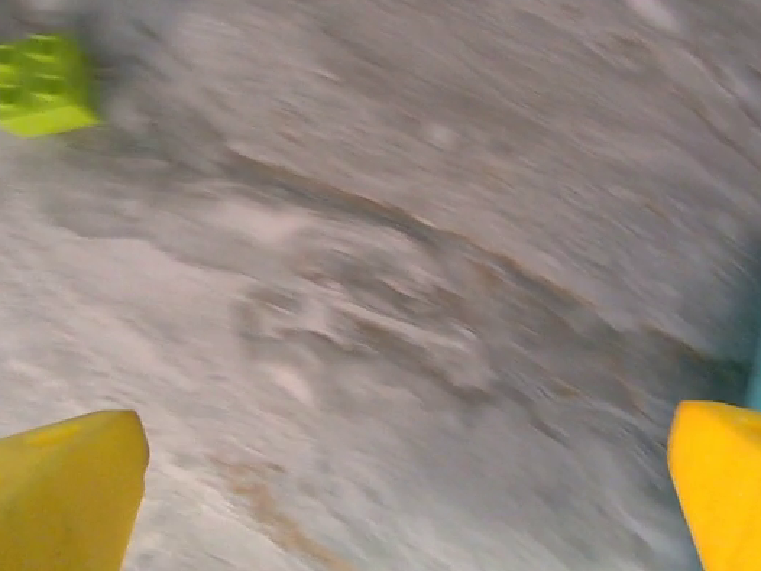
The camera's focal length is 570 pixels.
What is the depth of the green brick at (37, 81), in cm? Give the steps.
Actual size ≈ 3.7 cm
Edges: (29, 36), (48, 134)
Apparent size = sqrt((48 - 29)^2 + (134 - 36)^2) = 100 px
Distance from the camera = focal length * actual size / apparent size = 570 * 3.7 / 100 = 21.1 cm
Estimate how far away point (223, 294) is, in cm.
22.3
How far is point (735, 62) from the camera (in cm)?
25.3
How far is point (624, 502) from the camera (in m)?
0.217
